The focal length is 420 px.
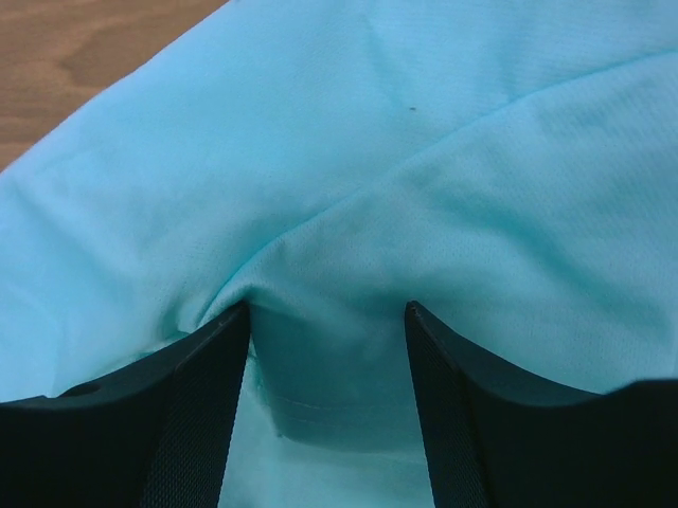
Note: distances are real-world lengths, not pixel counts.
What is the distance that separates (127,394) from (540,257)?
0.401 ft

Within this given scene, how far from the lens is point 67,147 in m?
0.16

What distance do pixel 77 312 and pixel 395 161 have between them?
0.14 meters

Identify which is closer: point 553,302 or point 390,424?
point 553,302

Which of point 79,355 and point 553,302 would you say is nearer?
point 553,302

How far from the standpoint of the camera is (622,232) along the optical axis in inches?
5.02

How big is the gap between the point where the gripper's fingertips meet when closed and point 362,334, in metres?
0.02

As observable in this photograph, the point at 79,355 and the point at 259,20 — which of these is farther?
the point at 79,355

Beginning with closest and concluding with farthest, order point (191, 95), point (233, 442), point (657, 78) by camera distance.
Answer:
point (657, 78), point (191, 95), point (233, 442)

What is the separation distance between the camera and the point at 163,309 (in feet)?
0.50

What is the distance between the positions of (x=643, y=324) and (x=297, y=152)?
12.5cm

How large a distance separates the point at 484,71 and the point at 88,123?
144 millimetres

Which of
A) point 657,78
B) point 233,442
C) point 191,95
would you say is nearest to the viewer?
point 657,78

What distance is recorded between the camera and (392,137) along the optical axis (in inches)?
5.44

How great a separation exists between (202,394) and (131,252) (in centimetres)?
7.9

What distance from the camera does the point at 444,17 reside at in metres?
0.13

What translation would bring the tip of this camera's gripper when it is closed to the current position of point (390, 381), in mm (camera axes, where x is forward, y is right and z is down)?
(4, 24, 26)

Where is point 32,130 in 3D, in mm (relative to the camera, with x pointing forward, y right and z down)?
(174, -131, -53)

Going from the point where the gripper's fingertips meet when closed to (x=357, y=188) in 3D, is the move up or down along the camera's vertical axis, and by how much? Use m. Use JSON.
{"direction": "up", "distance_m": 0.042}

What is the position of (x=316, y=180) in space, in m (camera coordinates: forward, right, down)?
(0.143, -0.009, -0.026)

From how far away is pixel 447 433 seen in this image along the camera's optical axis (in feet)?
0.29

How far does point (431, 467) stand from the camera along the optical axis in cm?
10.6

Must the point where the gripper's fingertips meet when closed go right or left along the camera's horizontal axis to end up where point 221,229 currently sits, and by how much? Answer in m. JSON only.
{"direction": "left", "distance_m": 0.036}

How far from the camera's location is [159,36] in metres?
0.16

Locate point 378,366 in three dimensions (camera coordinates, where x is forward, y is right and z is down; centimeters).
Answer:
(15.2, 1.3, 4.0)

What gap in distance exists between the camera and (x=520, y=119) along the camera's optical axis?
12.9cm

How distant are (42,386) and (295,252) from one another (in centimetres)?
12.4
